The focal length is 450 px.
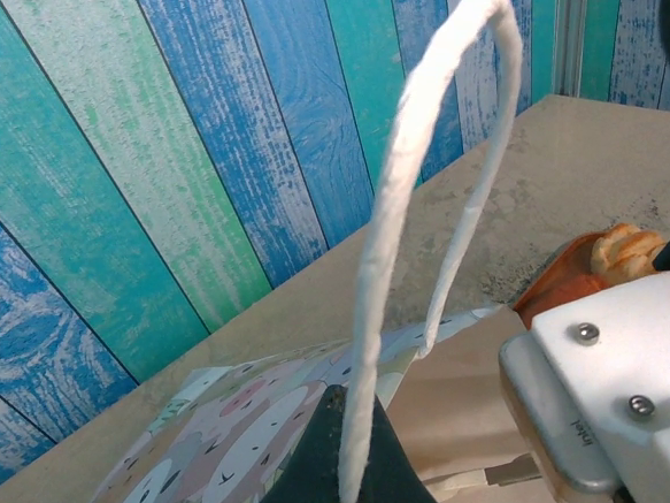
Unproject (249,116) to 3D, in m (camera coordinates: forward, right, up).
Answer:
(0.485, -0.091, 0.145)

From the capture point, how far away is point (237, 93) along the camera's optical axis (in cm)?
46.7

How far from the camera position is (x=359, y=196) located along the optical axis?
0.618 meters

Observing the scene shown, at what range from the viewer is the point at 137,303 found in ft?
1.580

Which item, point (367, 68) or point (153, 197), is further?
point (367, 68)

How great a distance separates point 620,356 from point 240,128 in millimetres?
444

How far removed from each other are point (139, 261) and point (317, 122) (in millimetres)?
255

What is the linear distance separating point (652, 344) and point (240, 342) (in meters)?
0.451

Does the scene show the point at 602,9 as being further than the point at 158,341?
Yes

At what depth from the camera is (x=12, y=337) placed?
1.378 feet

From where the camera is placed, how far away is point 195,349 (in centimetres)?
51.6

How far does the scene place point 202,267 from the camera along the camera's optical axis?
20.21 inches

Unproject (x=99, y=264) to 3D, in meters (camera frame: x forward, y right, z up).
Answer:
(0.444, -0.232, -0.012)

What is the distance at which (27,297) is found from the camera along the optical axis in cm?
41.6

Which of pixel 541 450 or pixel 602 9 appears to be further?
pixel 602 9

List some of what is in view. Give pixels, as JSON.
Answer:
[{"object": "paper bag", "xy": [235, 434]}]

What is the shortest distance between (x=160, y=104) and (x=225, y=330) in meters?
0.255

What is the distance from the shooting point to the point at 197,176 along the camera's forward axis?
1.551 ft
